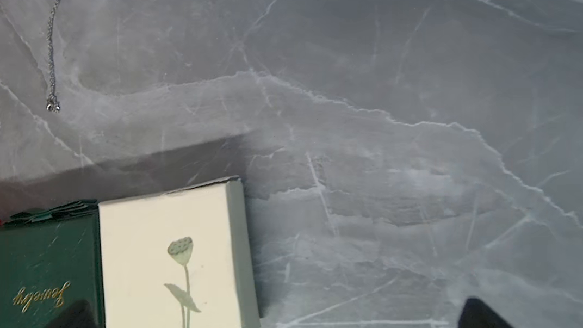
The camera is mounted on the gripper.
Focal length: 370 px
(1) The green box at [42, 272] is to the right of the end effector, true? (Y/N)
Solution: N
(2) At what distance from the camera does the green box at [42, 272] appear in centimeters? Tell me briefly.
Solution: I'd say 23.5cm.
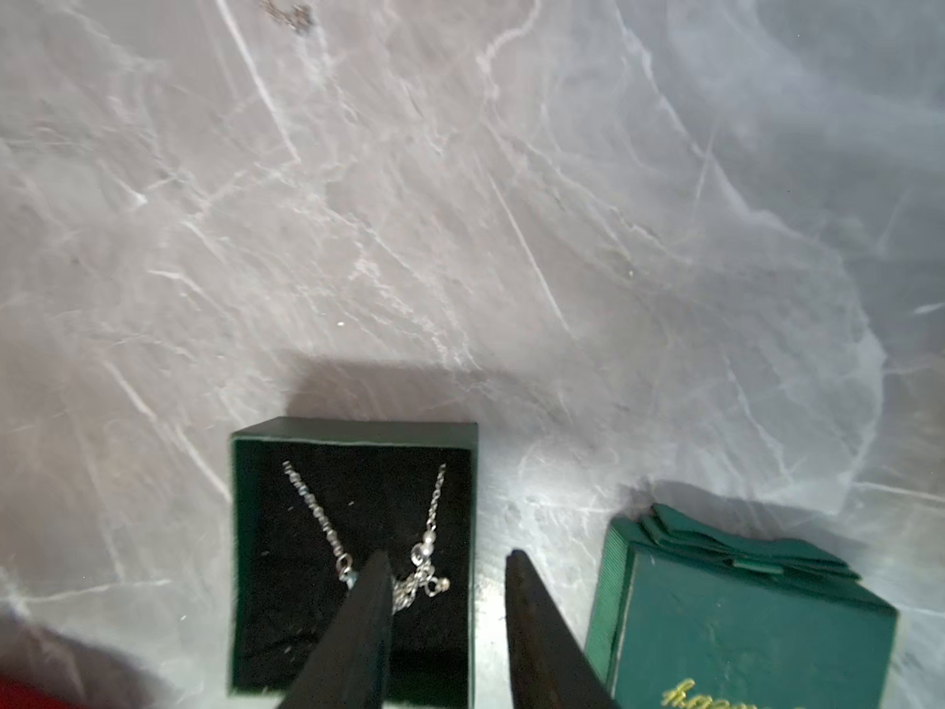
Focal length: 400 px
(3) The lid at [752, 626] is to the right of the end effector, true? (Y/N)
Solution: Y
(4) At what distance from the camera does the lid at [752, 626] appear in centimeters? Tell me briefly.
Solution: I'd say 13.1cm.
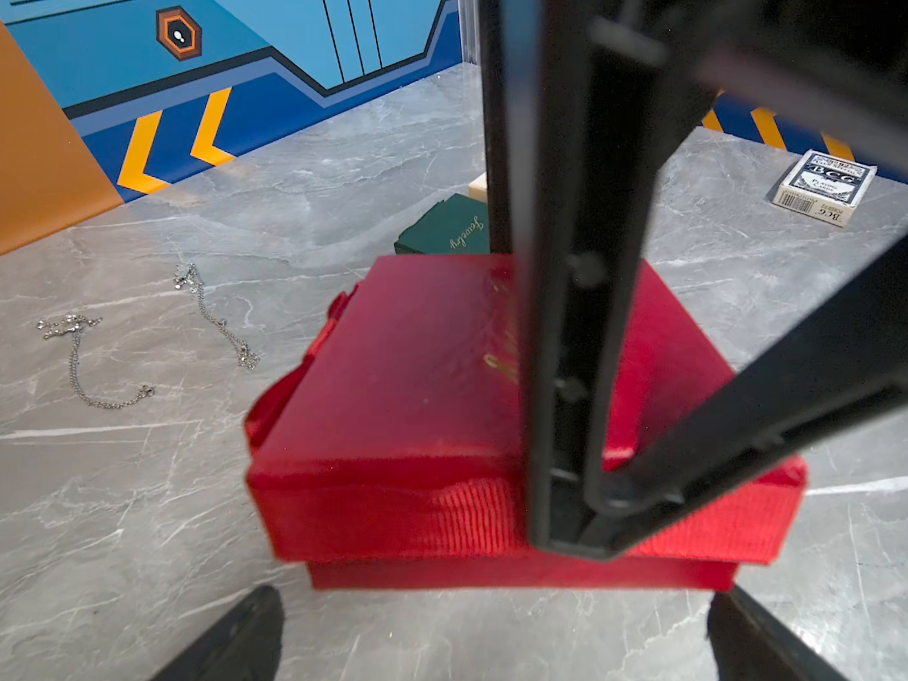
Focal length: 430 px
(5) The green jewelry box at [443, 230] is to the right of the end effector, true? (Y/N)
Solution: N
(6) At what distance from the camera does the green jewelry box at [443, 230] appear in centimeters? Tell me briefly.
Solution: I'd say 35.2cm.
